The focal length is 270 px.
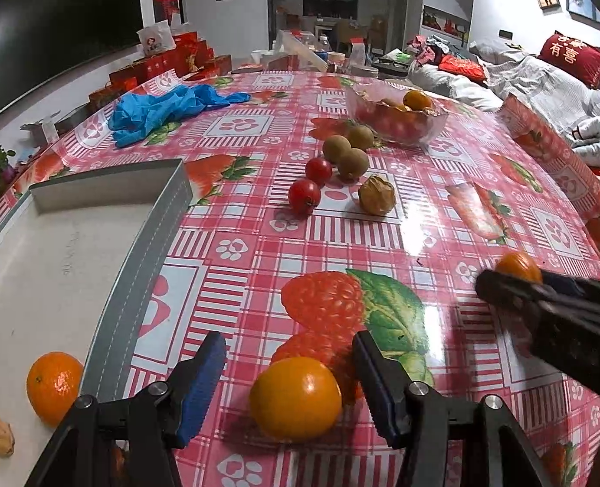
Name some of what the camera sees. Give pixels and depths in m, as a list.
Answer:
- shallow white tray [142, 248]: 0.127 m
- yellow-orange fruit [295, 398]: 0.078 m
- red-and-white checked cloth [242, 240]: 0.169 m
- crumpled blue glove [165, 107]: 0.295 m
- wrinkled tan fruit [376, 195]: 0.174 m

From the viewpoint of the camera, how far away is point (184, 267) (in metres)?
0.153

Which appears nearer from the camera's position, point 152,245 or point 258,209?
point 152,245

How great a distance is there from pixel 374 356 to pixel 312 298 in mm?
55

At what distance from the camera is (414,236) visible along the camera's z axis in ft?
0.578

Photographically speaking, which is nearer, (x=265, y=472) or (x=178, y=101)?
(x=265, y=472)

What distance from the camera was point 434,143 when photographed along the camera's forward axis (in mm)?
291

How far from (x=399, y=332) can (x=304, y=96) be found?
38.5 centimetres

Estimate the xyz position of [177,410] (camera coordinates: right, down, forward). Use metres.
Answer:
(-0.036, 0.049, 0.061)

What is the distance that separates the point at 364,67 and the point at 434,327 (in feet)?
2.261

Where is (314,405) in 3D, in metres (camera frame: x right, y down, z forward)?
(0.005, 0.054, 0.078)

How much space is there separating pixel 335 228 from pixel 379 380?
11.4 cm

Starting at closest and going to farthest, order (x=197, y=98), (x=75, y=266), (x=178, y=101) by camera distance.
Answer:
(x=75, y=266) → (x=178, y=101) → (x=197, y=98)

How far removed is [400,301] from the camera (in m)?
0.140

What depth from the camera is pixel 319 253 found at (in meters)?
0.163

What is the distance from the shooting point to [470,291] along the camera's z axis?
14.6 centimetres

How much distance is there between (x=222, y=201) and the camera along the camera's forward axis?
0.197 metres

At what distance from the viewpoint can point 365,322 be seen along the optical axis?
0.132 meters
